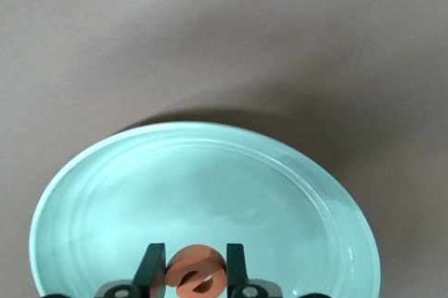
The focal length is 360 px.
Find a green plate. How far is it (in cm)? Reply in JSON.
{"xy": [180, 184], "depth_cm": 20.3}
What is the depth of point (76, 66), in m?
0.19
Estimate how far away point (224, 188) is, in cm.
20.2
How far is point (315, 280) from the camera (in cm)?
21.8
